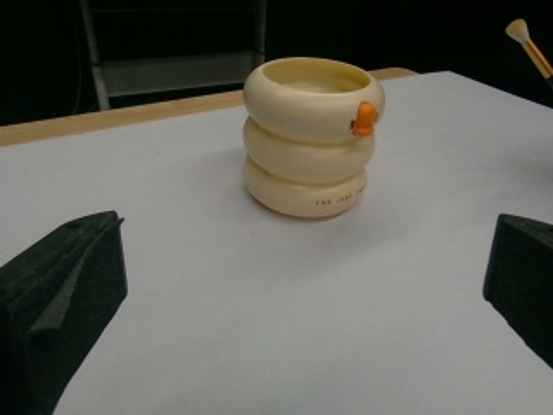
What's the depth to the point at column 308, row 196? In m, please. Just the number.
0.276
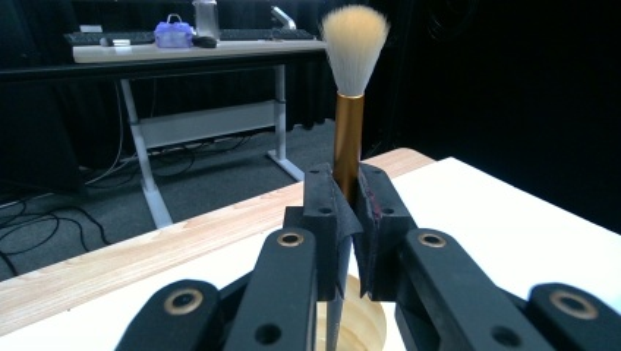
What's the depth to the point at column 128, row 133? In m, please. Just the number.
1.641
